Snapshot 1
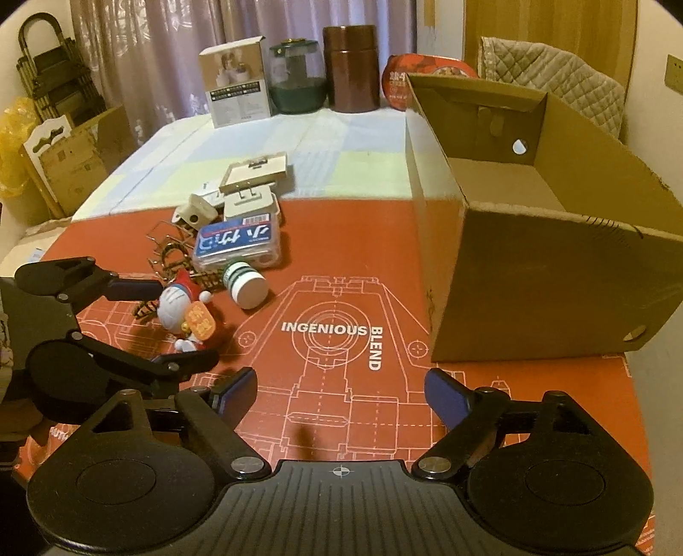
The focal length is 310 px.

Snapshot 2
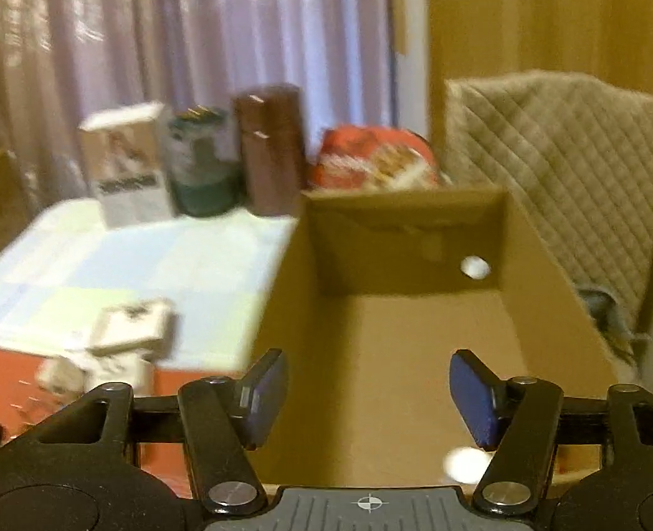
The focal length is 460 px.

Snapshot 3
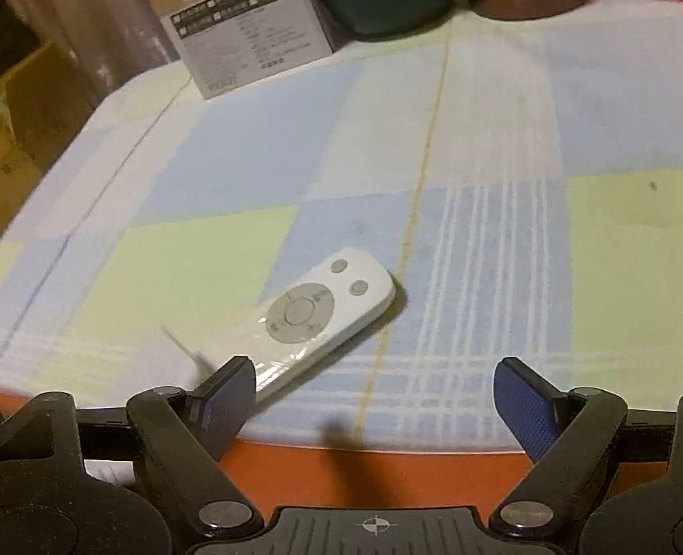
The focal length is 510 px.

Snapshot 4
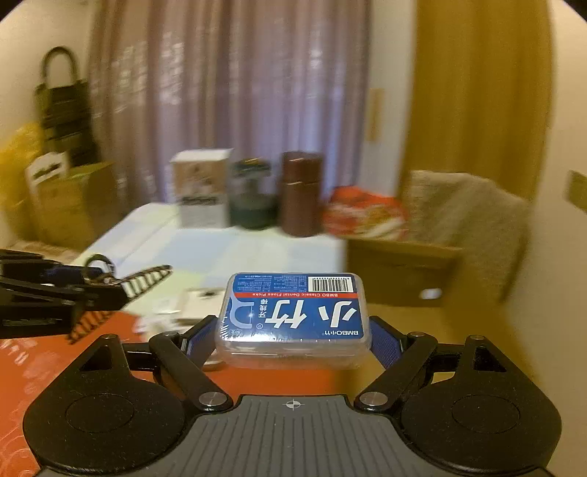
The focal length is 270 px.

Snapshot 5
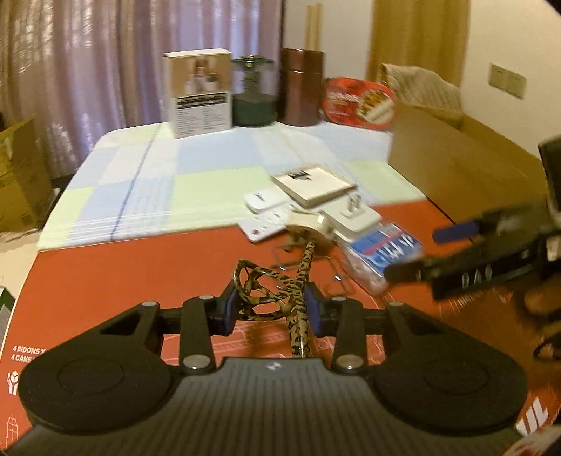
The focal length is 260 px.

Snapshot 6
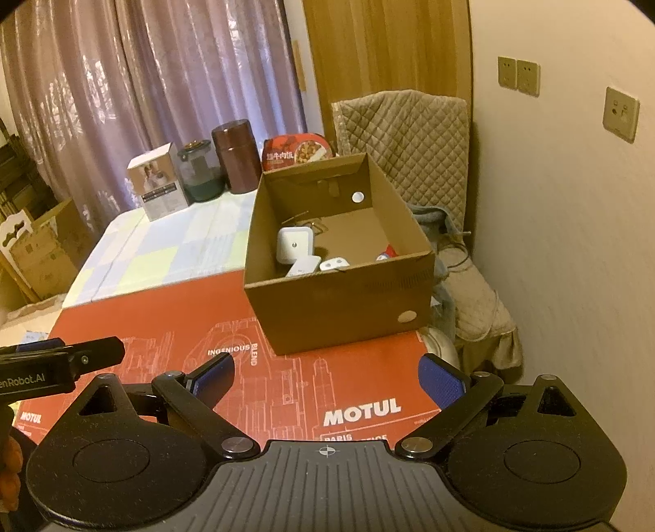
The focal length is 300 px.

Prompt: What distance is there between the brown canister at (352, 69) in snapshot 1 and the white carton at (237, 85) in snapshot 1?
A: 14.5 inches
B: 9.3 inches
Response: B: 9.3 inches

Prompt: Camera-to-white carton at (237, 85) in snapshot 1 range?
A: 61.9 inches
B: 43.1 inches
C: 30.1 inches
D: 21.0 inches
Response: D: 21.0 inches

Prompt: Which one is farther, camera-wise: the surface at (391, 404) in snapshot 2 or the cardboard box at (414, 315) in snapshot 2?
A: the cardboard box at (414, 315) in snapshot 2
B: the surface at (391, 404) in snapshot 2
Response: A: the cardboard box at (414, 315) in snapshot 2

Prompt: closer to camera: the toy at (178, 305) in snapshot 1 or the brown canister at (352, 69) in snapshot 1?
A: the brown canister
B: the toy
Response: B: the toy

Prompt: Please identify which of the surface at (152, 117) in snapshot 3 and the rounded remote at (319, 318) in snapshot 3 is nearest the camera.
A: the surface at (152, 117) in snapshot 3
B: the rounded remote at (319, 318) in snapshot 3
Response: B: the rounded remote at (319, 318) in snapshot 3

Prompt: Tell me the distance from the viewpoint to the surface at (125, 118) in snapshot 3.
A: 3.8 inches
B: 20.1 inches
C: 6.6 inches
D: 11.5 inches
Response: B: 20.1 inches

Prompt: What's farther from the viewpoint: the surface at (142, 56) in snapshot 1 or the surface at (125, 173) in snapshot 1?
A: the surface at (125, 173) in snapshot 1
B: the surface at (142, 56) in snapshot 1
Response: B: the surface at (142, 56) in snapshot 1

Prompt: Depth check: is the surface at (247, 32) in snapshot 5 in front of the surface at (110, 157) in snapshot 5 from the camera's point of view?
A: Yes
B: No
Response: B: No

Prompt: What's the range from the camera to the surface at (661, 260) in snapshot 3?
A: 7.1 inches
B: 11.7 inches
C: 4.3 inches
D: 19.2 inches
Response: A: 7.1 inches

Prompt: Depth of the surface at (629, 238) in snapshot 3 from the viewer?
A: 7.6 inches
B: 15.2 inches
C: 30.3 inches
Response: A: 7.6 inches

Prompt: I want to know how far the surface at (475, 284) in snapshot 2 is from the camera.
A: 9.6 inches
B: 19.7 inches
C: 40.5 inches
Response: B: 19.7 inches

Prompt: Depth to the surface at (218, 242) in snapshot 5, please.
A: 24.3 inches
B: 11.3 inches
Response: B: 11.3 inches

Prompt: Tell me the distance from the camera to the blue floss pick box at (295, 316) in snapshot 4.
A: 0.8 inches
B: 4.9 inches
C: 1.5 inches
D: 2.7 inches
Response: B: 4.9 inches

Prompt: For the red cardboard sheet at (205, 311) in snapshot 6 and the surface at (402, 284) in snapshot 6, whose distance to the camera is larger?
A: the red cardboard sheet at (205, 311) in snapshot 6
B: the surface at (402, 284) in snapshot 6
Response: A: the red cardboard sheet at (205, 311) in snapshot 6

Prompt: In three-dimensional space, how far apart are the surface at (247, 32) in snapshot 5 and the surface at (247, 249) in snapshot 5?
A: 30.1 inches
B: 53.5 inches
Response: B: 53.5 inches

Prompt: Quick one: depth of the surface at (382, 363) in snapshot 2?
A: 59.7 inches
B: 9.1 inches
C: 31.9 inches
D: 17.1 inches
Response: D: 17.1 inches

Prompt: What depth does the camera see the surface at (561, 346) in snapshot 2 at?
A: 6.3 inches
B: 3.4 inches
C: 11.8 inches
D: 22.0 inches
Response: C: 11.8 inches

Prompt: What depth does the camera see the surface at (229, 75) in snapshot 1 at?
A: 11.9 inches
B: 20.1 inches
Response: B: 20.1 inches

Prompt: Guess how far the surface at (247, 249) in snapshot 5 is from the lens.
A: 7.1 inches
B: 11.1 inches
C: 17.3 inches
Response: B: 11.1 inches

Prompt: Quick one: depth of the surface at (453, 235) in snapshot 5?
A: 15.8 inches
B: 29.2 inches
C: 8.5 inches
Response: C: 8.5 inches

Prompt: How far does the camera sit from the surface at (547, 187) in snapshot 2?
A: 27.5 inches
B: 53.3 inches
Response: A: 27.5 inches

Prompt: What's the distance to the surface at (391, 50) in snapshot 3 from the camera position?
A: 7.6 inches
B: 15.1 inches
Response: B: 15.1 inches

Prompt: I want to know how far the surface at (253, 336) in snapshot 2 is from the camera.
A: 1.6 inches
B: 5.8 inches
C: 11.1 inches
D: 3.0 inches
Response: C: 11.1 inches

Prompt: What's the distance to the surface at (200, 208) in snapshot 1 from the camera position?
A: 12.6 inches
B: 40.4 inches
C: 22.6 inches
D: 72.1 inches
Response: A: 12.6 inches

